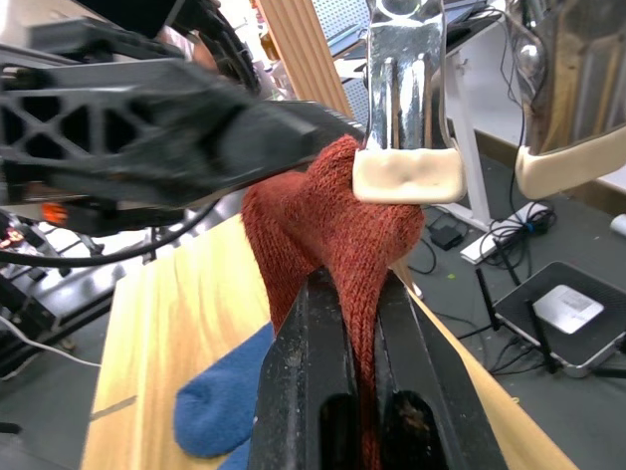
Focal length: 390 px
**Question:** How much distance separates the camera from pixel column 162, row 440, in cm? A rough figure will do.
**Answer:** about 30 centimeters

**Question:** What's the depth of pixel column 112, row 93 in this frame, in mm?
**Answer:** about 79 millimeters

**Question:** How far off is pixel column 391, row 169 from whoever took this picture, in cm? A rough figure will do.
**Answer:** about 7 centimeters

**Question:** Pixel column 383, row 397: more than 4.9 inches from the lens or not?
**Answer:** no

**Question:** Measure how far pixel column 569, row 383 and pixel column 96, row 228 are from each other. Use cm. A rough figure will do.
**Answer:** about 96 centimeters

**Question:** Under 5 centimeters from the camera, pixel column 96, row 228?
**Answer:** no

